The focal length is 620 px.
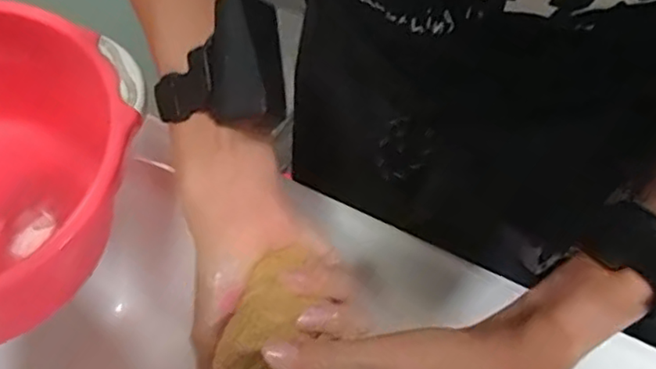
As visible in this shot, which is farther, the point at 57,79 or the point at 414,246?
the point at 57,79

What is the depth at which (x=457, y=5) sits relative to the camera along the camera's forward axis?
0.337m

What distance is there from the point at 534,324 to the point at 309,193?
0.786ft

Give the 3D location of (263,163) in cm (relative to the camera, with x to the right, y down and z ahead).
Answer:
(-3.9, -1.1, 36.2)

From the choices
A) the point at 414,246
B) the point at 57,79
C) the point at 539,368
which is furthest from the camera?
the point at 57,79

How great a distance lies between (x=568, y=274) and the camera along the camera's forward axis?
1.115ft

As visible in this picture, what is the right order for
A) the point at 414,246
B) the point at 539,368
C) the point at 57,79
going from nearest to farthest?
the point at 539,368, the point at 414,246, the point at 57,79

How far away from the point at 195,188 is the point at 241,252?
0.150ft

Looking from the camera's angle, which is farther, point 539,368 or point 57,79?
point 57,79

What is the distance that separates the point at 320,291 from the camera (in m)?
0.348

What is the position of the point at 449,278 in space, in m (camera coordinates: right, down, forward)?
(0.091, 0.074, 0.493)

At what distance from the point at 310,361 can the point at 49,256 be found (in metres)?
0.198

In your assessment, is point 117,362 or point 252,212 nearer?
point 252,212

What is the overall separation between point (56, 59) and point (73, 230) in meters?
0.267

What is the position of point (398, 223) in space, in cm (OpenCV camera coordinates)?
(5.5, 3.4, 52.4)

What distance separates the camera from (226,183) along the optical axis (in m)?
0.356

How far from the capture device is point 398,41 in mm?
365

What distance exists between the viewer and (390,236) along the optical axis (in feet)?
1.692

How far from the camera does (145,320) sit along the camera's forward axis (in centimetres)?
54.5

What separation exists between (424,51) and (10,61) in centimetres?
41.1

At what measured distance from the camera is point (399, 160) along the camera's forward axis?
48.9cm

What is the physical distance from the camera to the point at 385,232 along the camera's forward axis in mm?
517

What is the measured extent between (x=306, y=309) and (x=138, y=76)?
243 millimetres
